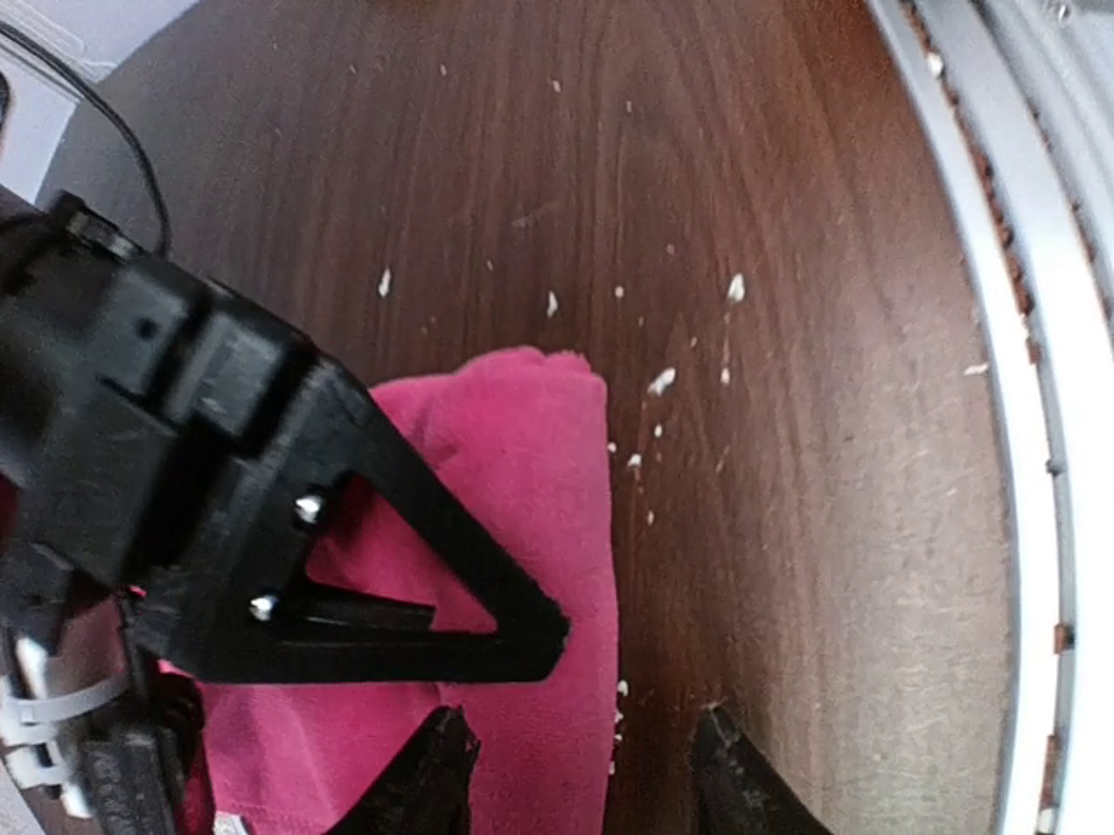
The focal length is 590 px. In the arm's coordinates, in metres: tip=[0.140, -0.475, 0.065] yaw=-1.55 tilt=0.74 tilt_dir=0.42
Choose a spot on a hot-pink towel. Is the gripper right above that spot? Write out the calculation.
Hot-pink towel: pixel (524, 453)
Going straight down, the gripper lands at: (643, 688)
Gap right in the image ≈ -0.020 m
Gap up in the image ≈ 0.056 m
Image right, in the arm's axes = (cos(yaw), sin(yaw)) = (cos(-1.55), sin(-1.55)) = (0.021, -1.000)
Image up, in the arm's axes = (-sin(yaw), cos(yaw)) = (1.000, 0.021)
Move = gap right × image right + gap up × image up = -0.020 × (0.021, -1.000) + 0.056 × (1.000, 0.021) = (0.056, 0.021) m
Goal = tip + move = (0.140, -0.475) + (0.056, 0.021) = (0.196, -0.454) m
Length of the move = √(0.056² + 0.021²) = 0.060 m
Lined up (within 0.02 m)? 0.060 ≥ 0.02, so no
